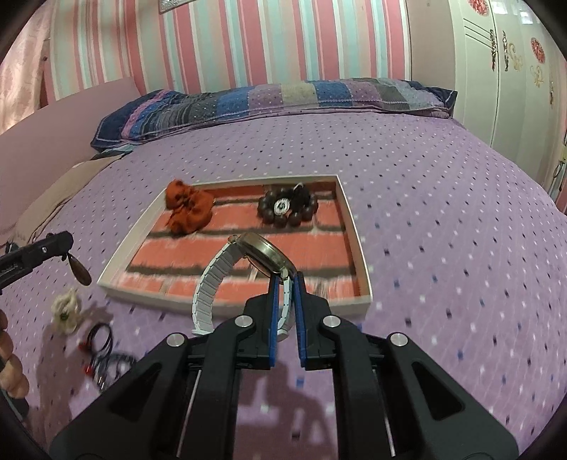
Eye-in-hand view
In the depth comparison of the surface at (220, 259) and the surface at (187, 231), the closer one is the surface at (220, 259).
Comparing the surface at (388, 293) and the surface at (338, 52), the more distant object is the surface at (338, 52).
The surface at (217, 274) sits 14 centimetres from the camera.
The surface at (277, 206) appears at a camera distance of 31 centimetres.
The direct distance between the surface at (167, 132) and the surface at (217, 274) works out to 115 centimetres.
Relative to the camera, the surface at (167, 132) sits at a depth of 98 centimetres.
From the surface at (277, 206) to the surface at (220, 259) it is 18 centimetres.
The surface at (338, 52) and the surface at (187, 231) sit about 162 centimetres from each other.
